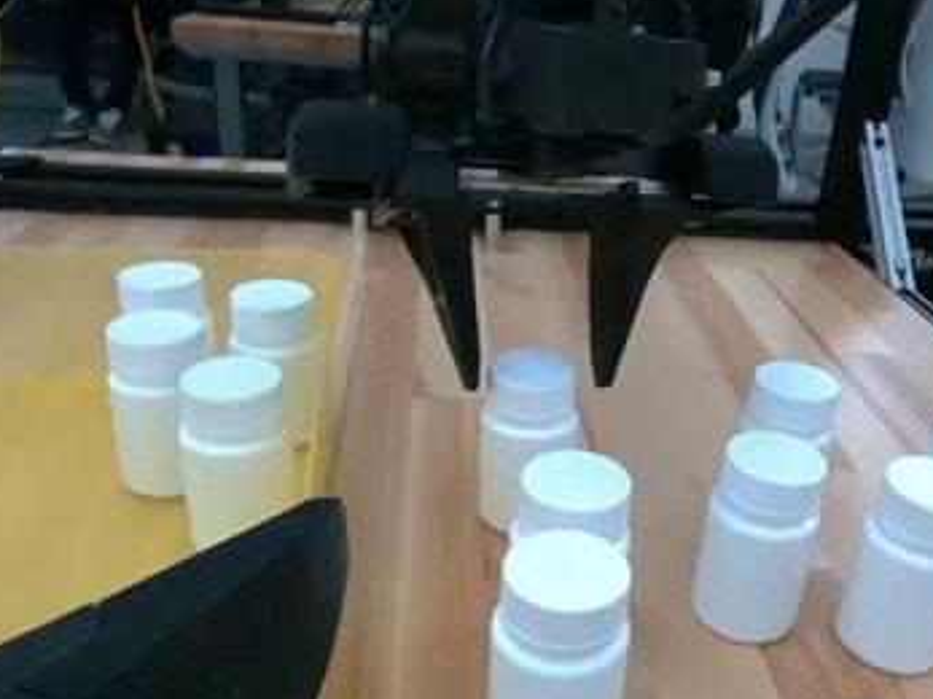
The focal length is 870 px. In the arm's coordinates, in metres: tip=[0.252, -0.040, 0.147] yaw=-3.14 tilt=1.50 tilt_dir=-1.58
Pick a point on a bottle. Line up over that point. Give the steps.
Bottle: pixel (563, 617)
Going straight down, the gripper lands: below the image
Error right in the image ≈ -0.009 m
Error up in the image ≈ 0.090 m
Image right, in the arm's axes = (cos(yaw), sin(yaw)) = (cos(-3.14), sin(-3.14)) = (-1.000, -0.002)
Image up, in the arm's axes = (-sin(yaw), cos(yaw)) = (0.002, -1.000)
Move = error right * image right + error up * image up = -0.009 * (-1.000, -0.002) + 0.090 * (0.002, -1.000) = (0.009, -0.090) m
Target = tip + move = (0.252, -0.040) + (0.009, -0.090) = (0.261, -0.130) m
Length of the move = sqrt(0.009^2 + (-0.090)^2) = 0.090 m
Already lined up (within 0.02 m)? 0.090 >= 0.02, so no
